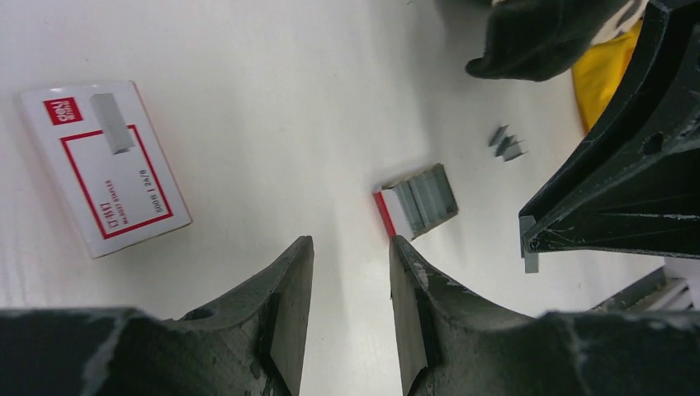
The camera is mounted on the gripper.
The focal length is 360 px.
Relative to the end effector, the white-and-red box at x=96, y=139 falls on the left.
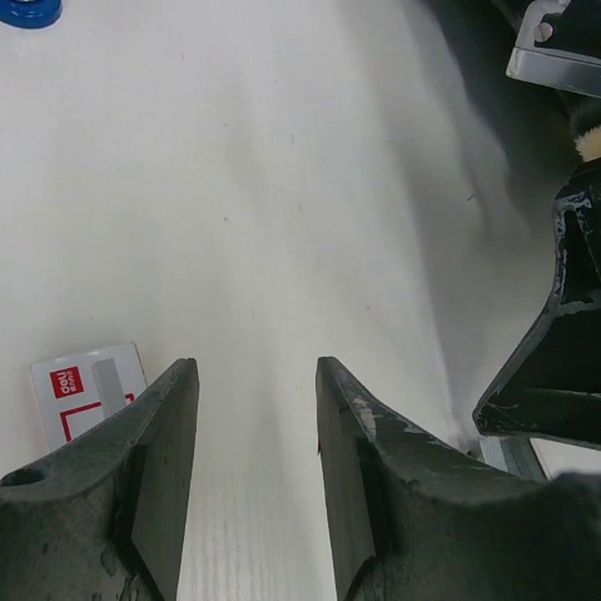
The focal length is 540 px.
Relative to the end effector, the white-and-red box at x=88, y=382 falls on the left.
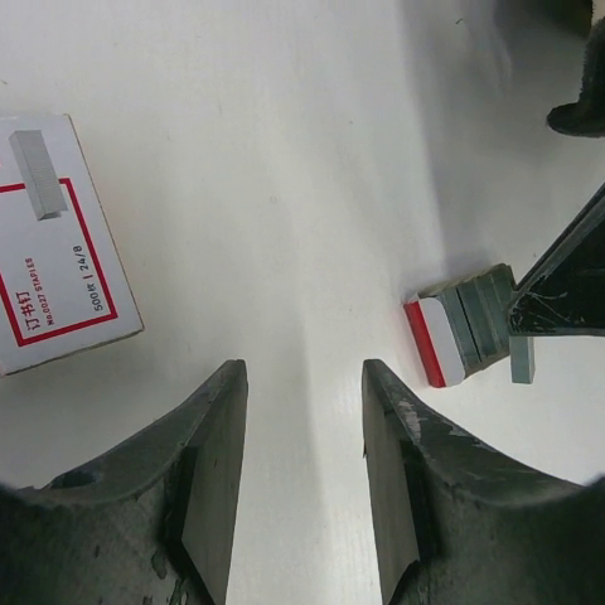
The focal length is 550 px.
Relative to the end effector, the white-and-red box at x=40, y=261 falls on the left.
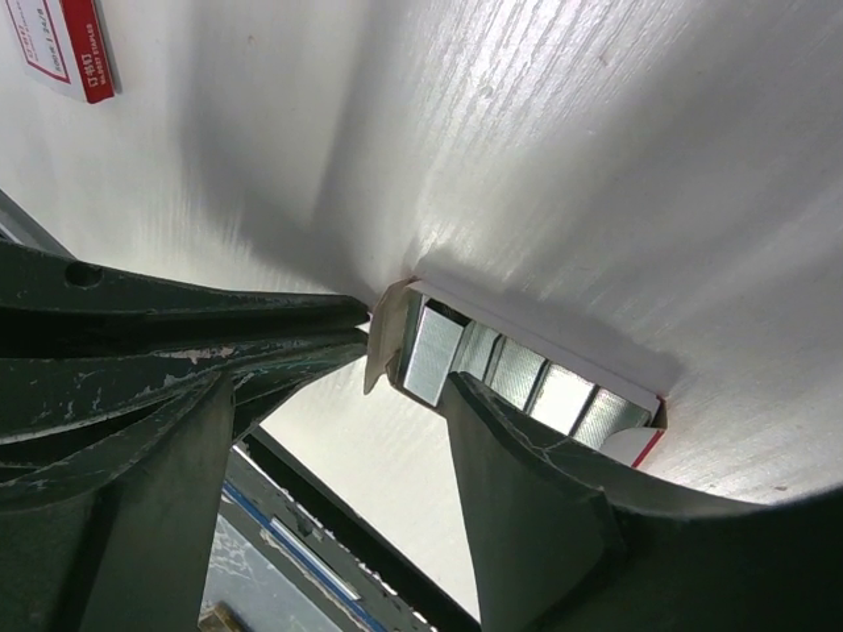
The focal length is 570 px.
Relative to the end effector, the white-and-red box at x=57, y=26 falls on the left.
